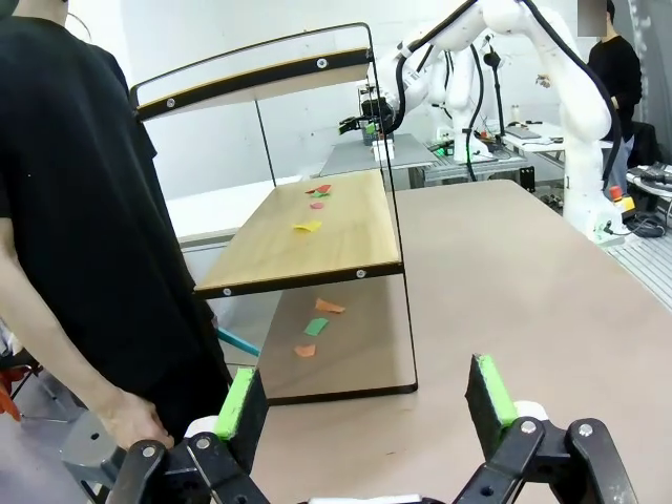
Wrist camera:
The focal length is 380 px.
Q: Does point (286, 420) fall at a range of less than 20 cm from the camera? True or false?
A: False
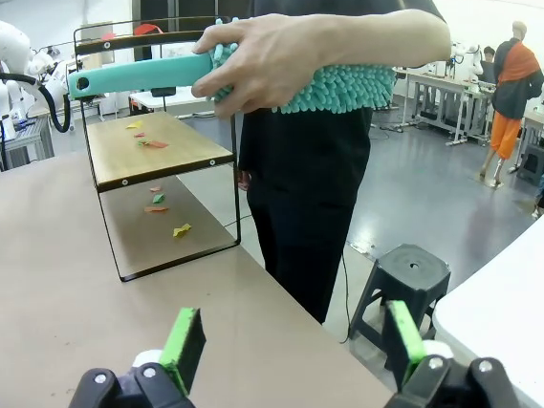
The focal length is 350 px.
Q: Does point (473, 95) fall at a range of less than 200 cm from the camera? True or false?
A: False
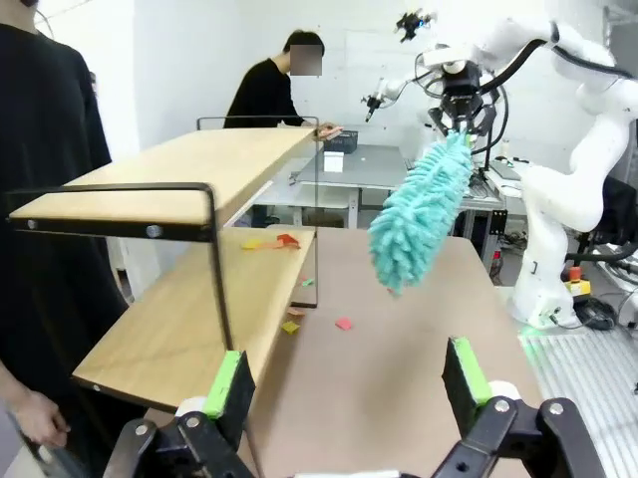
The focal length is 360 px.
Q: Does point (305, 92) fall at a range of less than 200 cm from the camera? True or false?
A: False
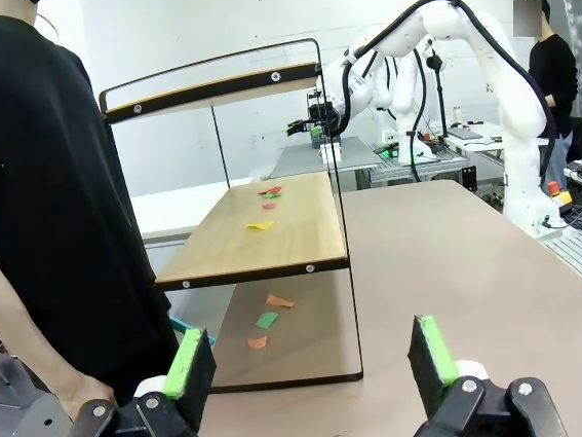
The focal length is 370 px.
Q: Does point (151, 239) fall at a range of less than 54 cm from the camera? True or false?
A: False
